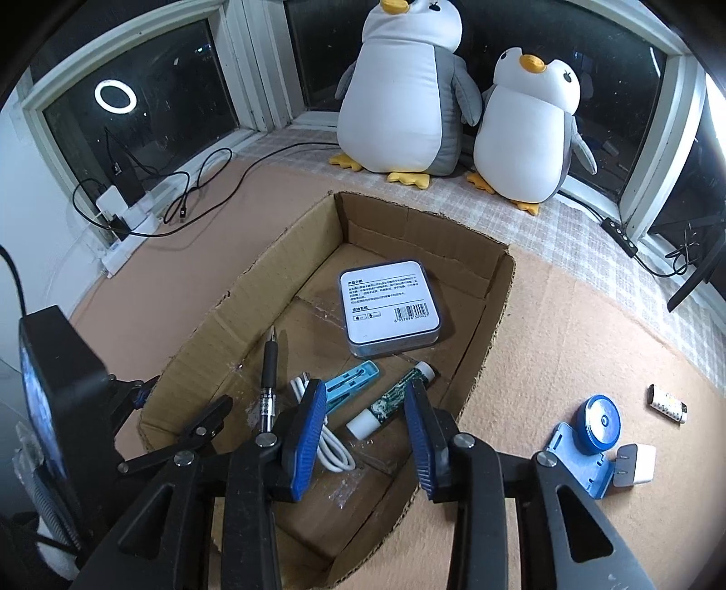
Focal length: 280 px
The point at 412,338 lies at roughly nineteen centimetres from the camera.
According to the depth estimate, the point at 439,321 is nineteen centimetres from the camera.
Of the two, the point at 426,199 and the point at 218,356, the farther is the point at 426,199.
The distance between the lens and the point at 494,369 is twenty centimetres.
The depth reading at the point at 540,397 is nineteen centimetres.
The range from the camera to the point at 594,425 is fifteen centimetres.
